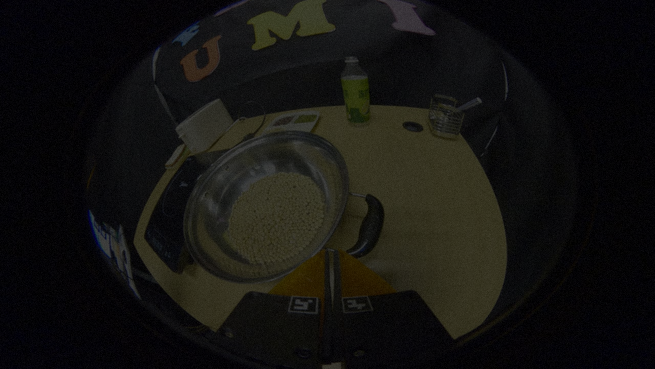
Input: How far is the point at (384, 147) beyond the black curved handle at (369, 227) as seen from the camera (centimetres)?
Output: 17.1 centimeters
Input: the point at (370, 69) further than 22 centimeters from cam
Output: Yes
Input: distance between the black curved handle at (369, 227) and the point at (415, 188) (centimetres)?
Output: 14.5 centimeters
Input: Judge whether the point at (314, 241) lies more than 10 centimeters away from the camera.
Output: Yes
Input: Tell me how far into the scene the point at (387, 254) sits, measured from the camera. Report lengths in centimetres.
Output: 19.4 centimeters
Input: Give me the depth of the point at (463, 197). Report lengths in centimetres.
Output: 21.7 centimeters
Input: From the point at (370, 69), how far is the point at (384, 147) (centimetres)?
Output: 43.7 centimeters
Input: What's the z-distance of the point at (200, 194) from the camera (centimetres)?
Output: 25.1 centimeters
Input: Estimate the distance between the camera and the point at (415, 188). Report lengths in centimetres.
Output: 25.1 centimeters
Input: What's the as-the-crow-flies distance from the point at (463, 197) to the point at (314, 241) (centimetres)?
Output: 26.3 centimeters
